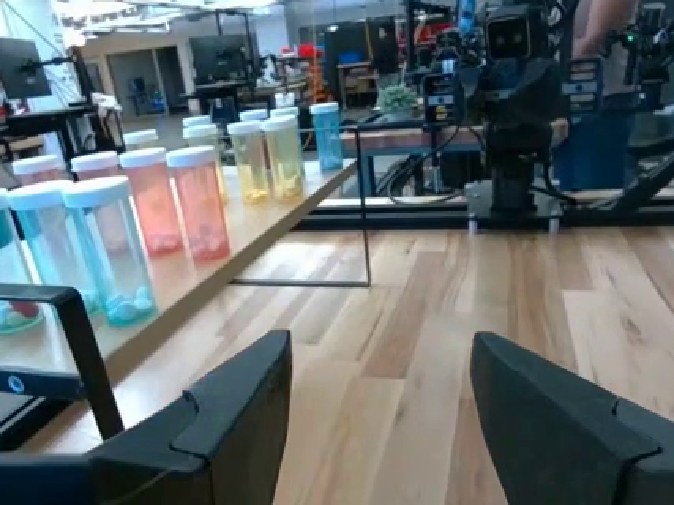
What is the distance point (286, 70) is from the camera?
16.764 feet

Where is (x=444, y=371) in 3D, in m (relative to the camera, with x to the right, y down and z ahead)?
(0.087, 0.096, 0.410)

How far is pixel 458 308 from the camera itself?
1.665 feet

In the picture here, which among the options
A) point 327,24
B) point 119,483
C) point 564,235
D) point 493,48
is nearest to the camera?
point 119,483

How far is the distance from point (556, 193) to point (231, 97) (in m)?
4.982

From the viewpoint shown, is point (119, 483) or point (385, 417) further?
point (385, 417)

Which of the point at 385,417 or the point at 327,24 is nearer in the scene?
the point at 385,417

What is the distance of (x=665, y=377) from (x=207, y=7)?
17.221 feet

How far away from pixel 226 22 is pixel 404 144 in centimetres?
384.0

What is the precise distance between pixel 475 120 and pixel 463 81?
4.5 centimetres

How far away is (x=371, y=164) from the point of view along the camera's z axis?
71.83 inches

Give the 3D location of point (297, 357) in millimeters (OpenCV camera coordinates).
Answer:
(-35, 94, 458)

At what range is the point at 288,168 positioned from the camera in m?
0.426

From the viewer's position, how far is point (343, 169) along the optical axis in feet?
1.621

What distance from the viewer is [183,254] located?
30.5 cm

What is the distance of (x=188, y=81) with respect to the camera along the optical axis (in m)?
5.001

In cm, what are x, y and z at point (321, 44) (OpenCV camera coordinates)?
(-14.9, -196.7, 490.3)

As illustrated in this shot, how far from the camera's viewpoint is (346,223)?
2.610 ft

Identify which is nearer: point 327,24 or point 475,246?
point 475,246

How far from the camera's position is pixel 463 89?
568 millimetres

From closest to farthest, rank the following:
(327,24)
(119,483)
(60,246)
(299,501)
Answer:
1. (119,483)
2. (60,246)
3. (299,501)
4. (327,24)

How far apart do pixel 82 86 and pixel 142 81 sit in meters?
0.694

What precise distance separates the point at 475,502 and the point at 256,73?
5.187 meters
